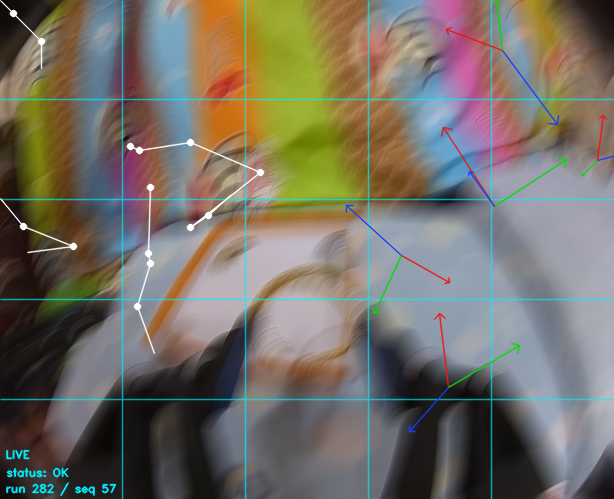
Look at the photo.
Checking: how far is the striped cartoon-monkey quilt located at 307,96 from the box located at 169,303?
42.5 cm
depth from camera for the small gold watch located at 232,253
31.4 cm
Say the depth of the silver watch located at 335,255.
28.3 cm
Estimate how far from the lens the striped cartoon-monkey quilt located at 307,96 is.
38.2 cm
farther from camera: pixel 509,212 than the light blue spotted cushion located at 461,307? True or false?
true
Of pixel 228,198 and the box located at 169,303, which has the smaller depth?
the box located at 169,303
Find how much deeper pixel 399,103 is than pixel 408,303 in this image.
14.6 cm
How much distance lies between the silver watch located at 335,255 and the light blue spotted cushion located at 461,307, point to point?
15.7 cm
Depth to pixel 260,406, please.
17.2 cm
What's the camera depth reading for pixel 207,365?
7.0 cm
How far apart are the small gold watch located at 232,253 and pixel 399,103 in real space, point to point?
41.5 cm
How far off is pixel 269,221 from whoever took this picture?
33.0 cm
